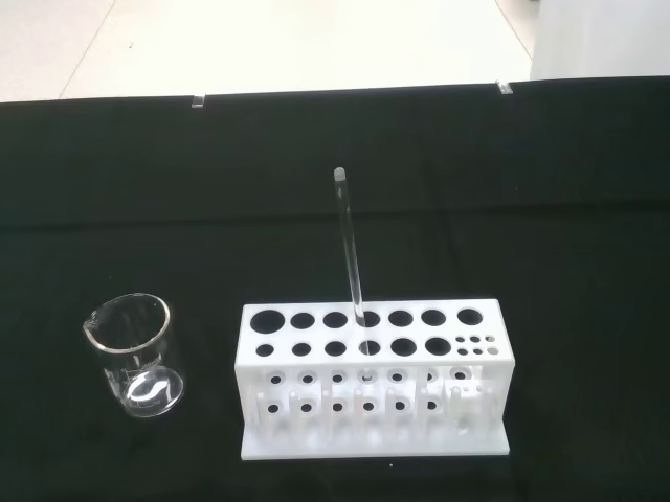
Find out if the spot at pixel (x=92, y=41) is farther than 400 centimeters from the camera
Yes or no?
No

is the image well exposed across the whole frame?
No, the strip along the top is very bright and washed out while the cloth is very dark.

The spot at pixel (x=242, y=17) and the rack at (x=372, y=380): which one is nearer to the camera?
The rack at (x=372, y=380)

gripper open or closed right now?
Can't tell, no gripper fingers are visible in this view.

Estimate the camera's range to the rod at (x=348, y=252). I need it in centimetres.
About 49.6 centimeters

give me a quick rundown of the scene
A white rack with rows of round holes sits on a black cloth, with a clear glass rod standing upright in it. An empty clear glass beaker is to the left of the rack. Beyond the cloth's far edge there's a bright, pale surface.

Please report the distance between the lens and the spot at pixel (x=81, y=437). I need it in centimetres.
About 57.4 centimeters

